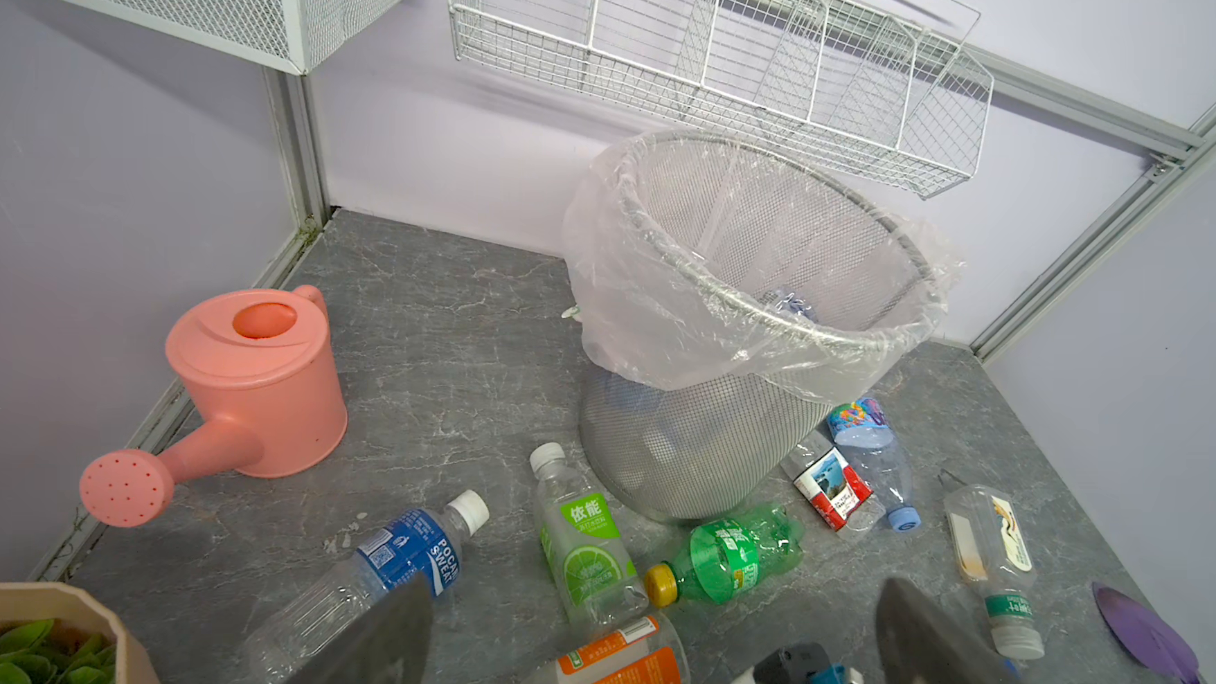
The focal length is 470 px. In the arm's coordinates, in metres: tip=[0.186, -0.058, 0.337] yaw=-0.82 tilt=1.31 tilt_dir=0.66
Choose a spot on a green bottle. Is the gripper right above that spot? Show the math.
Green bottle: pixel (741, 549)
Where the gripper would land: below the picture
Offset right in the picture ≈ 0.180 m
Offset up in the picture ≈ 0.153 m
Picture right, in the arm's axes = (cos(yaw), sin(yaw)) = (cos(-0.82), sin(-0.82)) = (0.682, -0.731)
Picture up, in the arm's axes = (-sin(yaw), cos(yaw)) = (0.731, 0.682)
Move = offset right · picture right + offset up · picture up = 0.180 · (0.682, -0.731) + 0.153 · (0.731, 0.682) = (0.235, -0.027) m
Goal = tip + move = (0.186, -0.058) + (0.235, -0.027) = (0.421, -0.085) m
Distance to move = √(0.235² + (-0.027)²) = 0.237 m
Lined up (within 0.02 m)? 0.237 ≥ 0.02, so no
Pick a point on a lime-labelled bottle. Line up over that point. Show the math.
Lime-labelled bottle: pixel (593, 572)
Where the gripper would land: below the picture
Offset right in the picture ≈ 0.049 m
Offset up in the picture ≈ 0.121 m
Picture right, in the arm's axes = (cos(yaw), sin(yaw)) = (cos(-0.82), sin(-0.82)) = (0.682, -0.731)
Picture up, in the arm's axes = (-sin(yaw), cos(yaw)) = (0.731, 0.682)
Move = offset right · picture right + offset up · picture up = 0.049 · (0.682, -0.731) + 0.121 · (0.731, 0.682) = (0.122, 0.047) m
Goal = tip + move = (0.186, -0.058) + (0.122, 0.047) = (0.308, -0.011) m
Distance to move = √(0.122² + 0.047²) = 0.131 m
Lined up already (within 0.02 m)? 0.131 ≥ 0.02, so no
